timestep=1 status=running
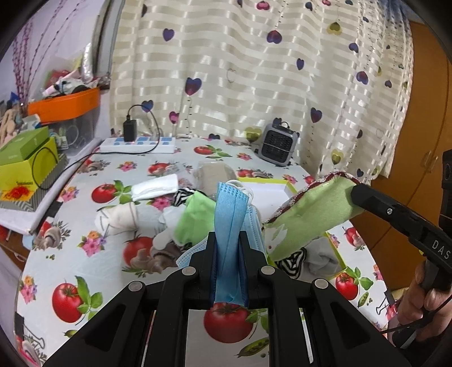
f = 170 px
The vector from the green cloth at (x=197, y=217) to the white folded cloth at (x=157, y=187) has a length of 11.1 centimetres.
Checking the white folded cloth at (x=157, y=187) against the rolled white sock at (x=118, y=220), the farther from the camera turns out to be the white folded cloth.
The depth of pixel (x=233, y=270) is 10.4 centimetres.
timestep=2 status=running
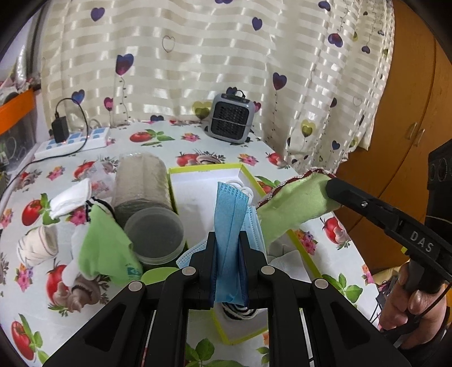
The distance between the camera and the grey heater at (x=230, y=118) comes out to 44.4 centimetres.
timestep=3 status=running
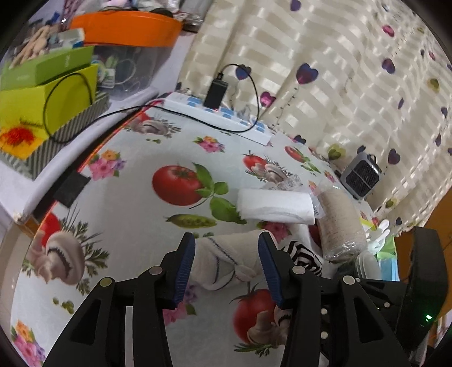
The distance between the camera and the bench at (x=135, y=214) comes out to 16.6 centimetres.
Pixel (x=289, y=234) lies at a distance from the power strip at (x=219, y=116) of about 27.6 centimetres.
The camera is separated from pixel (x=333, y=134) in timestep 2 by 74.0 centimetres.
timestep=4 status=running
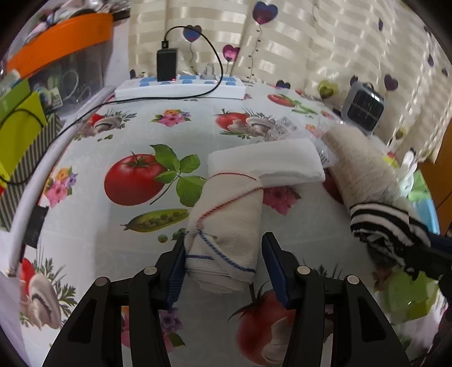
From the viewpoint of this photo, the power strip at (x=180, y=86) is 26.9 centimetres away.
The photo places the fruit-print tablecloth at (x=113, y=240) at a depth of 11.6 centimetres.
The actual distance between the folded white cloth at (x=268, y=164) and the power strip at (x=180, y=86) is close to 24.4 centimetres.
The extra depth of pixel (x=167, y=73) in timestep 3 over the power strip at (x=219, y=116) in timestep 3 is 5.3 centimetres.
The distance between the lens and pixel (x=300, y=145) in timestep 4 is 14.6 centimetres.
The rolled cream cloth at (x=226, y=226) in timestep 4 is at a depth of 9.1 centimetres.
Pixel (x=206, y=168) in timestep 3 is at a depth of 25.7 centimetres.
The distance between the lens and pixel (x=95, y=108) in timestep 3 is 22.5 centimetres.
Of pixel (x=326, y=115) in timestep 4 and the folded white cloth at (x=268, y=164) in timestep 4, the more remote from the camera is pixel (x=326, y=115) in timestep 4.
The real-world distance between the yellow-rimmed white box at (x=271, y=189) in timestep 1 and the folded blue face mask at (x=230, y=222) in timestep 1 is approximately 36.5 centimetres.
